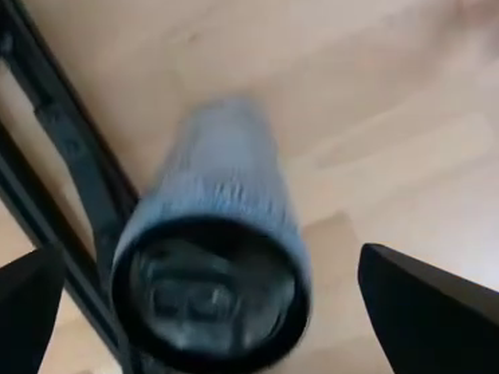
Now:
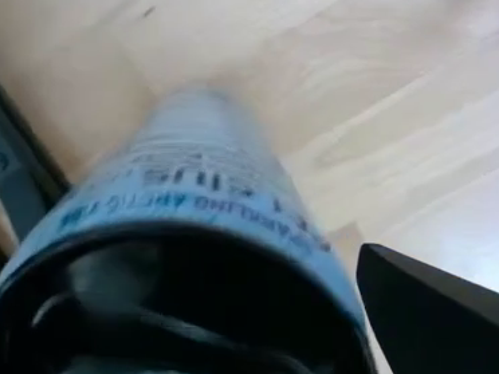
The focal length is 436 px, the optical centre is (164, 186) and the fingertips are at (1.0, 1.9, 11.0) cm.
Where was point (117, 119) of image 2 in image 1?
[161, 116]
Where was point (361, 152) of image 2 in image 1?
[352, 157]
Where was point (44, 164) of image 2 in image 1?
[104, 149]
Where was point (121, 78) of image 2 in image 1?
[167, 86]
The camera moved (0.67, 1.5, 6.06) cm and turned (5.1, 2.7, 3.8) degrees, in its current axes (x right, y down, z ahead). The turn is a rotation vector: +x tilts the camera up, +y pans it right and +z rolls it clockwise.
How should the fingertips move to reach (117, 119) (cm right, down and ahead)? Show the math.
Match in image 1: (161, 116)
Lens distortion: small
Without the rotation = (161, 116) rotated by (-5.1, -2.7, -3.8) degrees = (137, 156)
Disparity in y = 156 − 119 = 37 px
Pixels from centre = 156 − 186 = -30 px
Depth = (focal length × move down − pixels from centre × move ahead) ÷ disparity = (436 × 1.5 − (-30) × 6.06) ÷ 37 = (654 − (-181.8)) ÷ 37 = 835.8 ÷ 37 = 22.6 cm
Right of the camera = (x − centre x) × depth ÷ focal length = (117 − 164) × 22.6 ÷ 436 = -2.4 cm
Down from the camera = (y − centre y) × depth ÷ focal length = (119 − 186) × 22.6 ÷ 436 = -3.5 cm
From the fingertips = (right, down, depth) − fingertips = (-2.4, -3.5, 22.6) − (1.0, 1.9, 11.0) = (-3.4, -5.4, 11.6) cm
Between the fingers? no
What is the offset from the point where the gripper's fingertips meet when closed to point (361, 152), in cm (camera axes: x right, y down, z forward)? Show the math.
Match in image 1: (352, 157)
Lens distortion: small
Without the rotation = (352, 157) rotated by (-5.1, -2.7, -3.8) degrees = (327, 185)
Disparity in x = 327 − 361 = -34 px
Pixels from centre = 327 − 164 = 163 px
Depth = (focal length × move right − pixels from centre × move ahead) ÷ disparity = (436 × 0.67 − 163 × 6.06) ÷ (-34) = (292.12 − 987.78) ÷ (-34) = -695.66 ÷ (-34) = 20.5 cm
Right of the camera = (x − centre x) × depth ÷ focal length = (361 − 164) × 20.5 ÷ 436 = 9.3 cm
Down from the camera = (y − centre y) × depth ÷ focal length = (152 − 186) × 20.5 ÷ 436 = -1.6 cm
From the fingertips = (right, down, depth) − fingertips = (9.3, -1.6, 20.5) − (1.0, 1.9, 11.0) = (8.3, -3.5, 9.5) cm
Between the fingers? no
